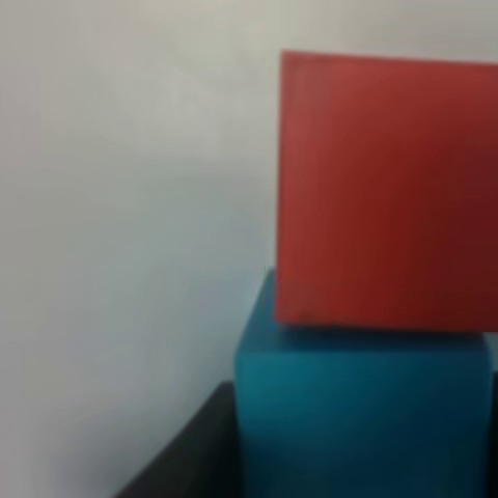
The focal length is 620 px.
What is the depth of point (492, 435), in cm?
10.2
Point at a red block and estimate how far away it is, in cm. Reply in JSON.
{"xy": [416, 161], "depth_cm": 9.0}
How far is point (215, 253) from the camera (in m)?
0.138
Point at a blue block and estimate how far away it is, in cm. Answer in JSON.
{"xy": [351, 412], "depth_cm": 10.0}
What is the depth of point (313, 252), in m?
0.093
